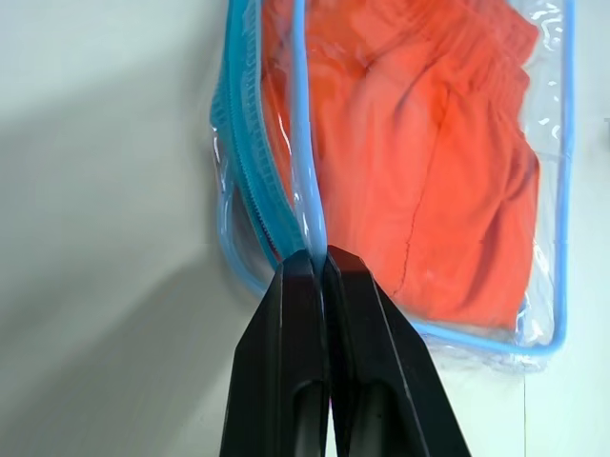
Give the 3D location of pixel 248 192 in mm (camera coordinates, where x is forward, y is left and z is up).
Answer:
(101, 14, 9)

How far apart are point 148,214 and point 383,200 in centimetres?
8.0

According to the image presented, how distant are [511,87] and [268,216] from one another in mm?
176

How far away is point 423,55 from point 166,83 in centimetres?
10.7

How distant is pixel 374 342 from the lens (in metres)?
0.063

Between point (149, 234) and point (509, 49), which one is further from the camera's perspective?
point (509, 49)

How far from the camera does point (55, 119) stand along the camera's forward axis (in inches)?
4.24

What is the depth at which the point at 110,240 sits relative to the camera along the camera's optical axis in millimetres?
109

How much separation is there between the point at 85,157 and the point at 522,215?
0.186 m

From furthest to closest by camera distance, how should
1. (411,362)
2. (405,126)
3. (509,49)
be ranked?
(509,49)
(405,126)
(411,362)

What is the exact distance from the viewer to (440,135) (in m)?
0.165

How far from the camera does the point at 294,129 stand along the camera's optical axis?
0.345 ft

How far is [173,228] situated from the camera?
4.69 inches

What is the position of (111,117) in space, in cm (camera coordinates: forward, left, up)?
(11.6, 5.9, 3.4)

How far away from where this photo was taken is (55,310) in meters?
0.099

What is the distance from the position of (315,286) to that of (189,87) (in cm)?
9.2

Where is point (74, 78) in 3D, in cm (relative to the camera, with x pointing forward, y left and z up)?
(11.3, 6.8, 4.5)

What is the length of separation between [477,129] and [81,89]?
0.535ft

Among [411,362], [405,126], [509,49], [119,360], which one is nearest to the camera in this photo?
[411,362]

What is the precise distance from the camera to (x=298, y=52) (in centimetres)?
11.3

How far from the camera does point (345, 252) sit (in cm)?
8.6

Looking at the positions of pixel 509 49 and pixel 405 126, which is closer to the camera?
pixel 405 126
